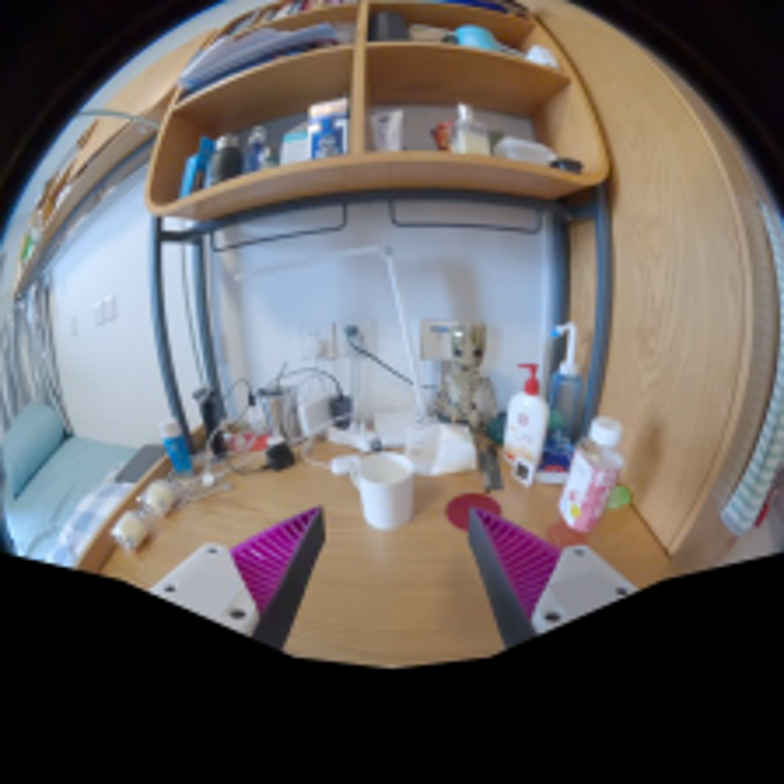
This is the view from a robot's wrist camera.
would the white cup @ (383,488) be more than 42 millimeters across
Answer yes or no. yes
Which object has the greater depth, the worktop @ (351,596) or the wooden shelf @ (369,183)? wooden shelf
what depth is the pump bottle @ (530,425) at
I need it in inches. 18.9
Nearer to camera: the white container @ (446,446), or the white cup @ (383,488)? white cup
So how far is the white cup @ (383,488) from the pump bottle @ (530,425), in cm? 27.4
